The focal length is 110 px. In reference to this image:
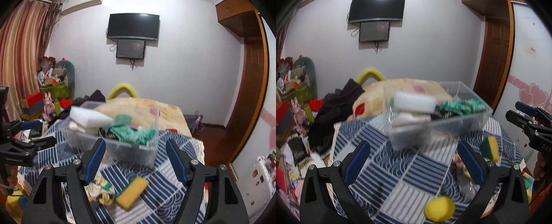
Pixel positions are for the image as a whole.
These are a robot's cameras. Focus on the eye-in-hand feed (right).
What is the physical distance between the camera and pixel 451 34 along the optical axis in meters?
1.33

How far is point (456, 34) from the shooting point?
1.35 m

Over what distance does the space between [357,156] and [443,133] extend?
6.92 inches

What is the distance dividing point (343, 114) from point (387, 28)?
1.16 meters

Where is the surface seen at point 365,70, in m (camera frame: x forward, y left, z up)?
(1.285, 0.669, 0.565)

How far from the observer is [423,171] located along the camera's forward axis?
0.18m

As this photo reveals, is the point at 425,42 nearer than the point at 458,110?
No

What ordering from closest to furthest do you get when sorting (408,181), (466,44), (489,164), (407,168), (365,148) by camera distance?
1. (489,164)
2. (365,148)
3. (408,181)
4. (407,168)
5. (466,44)

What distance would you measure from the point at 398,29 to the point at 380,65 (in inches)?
22.90

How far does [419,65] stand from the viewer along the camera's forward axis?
4.985ft

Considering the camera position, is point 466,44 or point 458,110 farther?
point 466,44

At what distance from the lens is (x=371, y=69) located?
1.30 metres

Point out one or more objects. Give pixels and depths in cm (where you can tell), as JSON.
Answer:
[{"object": "yellow ball", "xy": [440, 211]}, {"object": "beige blanket", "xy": [414, 86], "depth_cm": 29.6}, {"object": "wooden door", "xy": [495, 60], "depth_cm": 137.1}, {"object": "white foam block", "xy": [414, 103], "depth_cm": 18.3}, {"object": "yellow-green sponge", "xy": [489, 149], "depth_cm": 18.3}, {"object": "green knit cloth", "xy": [464, 106], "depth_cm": 22.7}]

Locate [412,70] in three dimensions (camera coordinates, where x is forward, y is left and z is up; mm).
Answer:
(1534, 23, 615)

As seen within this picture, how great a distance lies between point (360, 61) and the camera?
46.61 inches

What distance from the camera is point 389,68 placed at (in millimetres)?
1397

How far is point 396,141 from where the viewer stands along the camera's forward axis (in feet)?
0.64

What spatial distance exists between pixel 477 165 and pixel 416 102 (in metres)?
0.14
